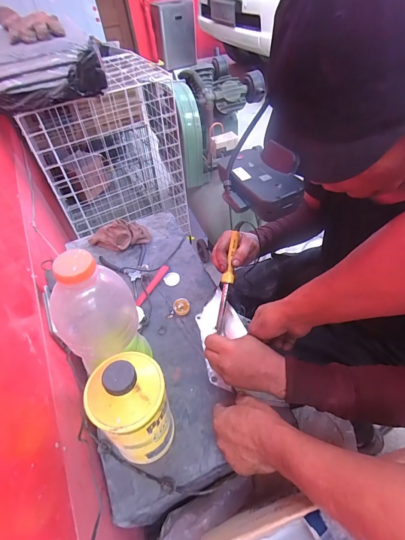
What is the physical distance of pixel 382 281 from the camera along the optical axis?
30.3cm

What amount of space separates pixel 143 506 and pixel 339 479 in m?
0.285

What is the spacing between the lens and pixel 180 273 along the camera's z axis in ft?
2.175

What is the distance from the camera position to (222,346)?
0.448 meters

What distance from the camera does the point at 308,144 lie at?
0.265 metres

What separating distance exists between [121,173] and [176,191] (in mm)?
340

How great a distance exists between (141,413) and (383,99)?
35.7 cm

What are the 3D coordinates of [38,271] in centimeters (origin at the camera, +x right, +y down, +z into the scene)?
(-31.8, 0.3, 56.7)

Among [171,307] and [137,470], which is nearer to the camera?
[137,470]

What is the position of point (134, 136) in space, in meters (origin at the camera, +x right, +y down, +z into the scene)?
(-0.300, -0.586, 1.283)

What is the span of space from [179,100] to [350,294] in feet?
3.284

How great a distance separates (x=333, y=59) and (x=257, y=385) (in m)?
0.400

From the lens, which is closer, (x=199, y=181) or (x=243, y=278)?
(x=243, y=278)

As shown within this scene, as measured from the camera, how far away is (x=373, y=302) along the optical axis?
326mm

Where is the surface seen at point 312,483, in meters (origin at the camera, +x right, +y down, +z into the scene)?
(0.109, 0.211, 0.289)

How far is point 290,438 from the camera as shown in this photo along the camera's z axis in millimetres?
333

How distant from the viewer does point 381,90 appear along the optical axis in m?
0.217

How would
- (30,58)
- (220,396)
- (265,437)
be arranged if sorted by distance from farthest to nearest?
(30,58), (220,396), (265,437)

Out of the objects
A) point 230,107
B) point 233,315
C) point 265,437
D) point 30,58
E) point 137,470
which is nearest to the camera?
point 265,437

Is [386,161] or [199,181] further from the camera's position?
[199,181]

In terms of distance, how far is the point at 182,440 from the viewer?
0.456m

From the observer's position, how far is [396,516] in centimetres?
21.6
